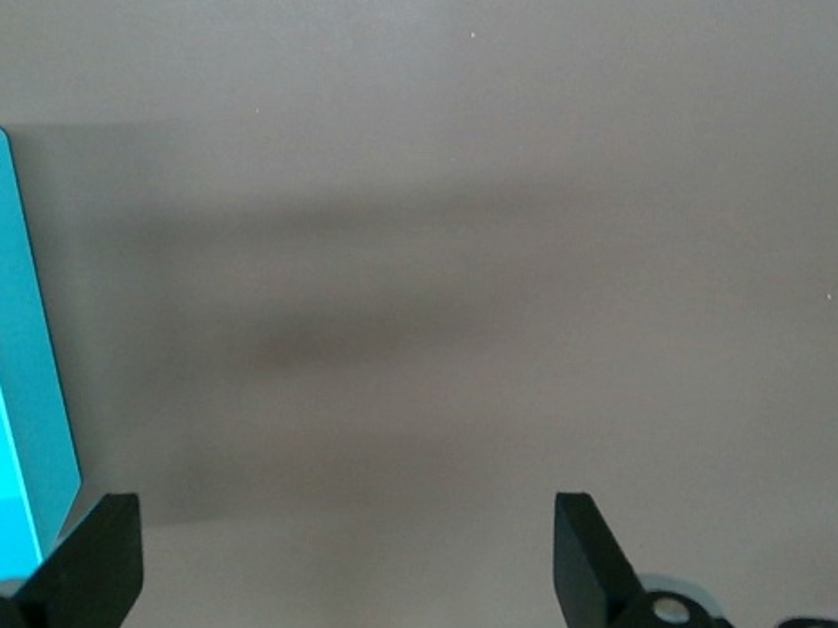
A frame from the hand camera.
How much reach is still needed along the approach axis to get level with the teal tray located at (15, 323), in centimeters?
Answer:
31.6 centimeters
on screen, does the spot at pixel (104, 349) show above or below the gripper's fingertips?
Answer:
above
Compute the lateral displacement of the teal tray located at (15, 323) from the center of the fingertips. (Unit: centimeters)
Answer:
25.2 centimeters left
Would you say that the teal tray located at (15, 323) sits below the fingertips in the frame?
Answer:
no
